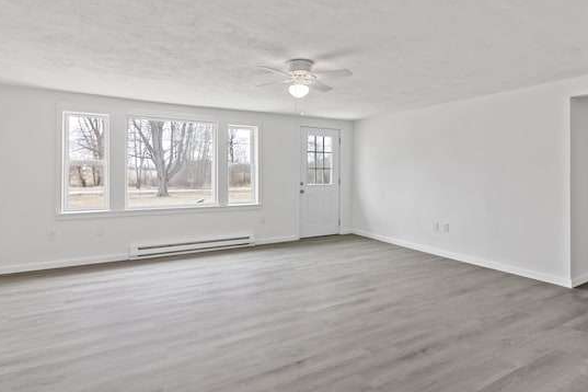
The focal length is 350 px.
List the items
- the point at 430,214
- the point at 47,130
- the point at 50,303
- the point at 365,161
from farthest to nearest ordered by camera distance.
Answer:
the point at 365,161, the point at 430,214, the point at 47,130, the point at 50,303

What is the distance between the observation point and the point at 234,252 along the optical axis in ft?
18.3

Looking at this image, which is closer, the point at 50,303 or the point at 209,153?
the point at 50,303

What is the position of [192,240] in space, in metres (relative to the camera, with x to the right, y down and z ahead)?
(-1.64, 0.71, 5.58)

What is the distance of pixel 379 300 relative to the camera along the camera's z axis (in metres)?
3.53

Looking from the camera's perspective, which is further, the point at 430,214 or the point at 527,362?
the point at 430,214

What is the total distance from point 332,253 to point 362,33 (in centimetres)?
362

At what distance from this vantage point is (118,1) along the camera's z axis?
7.07 ft

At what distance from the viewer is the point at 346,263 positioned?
16.3 ft

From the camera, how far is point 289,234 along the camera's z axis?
6.57 metres

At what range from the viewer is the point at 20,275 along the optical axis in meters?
4.34

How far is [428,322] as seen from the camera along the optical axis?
3024 mm

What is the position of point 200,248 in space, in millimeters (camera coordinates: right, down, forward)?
(-1513, 841, 5623)

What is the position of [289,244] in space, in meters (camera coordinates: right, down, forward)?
(-0.08, 0.87, 6.24)

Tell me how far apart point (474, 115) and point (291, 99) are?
260cm

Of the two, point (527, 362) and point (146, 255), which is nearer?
point (527, 362)

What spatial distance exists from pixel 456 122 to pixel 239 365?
4511mm

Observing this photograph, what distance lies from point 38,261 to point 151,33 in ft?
12.0

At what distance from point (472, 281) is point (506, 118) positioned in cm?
214

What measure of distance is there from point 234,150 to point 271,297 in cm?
318

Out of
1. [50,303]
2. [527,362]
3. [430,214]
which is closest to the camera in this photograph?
[527,362]

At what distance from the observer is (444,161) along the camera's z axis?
5332 mm

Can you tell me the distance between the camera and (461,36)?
2.73m
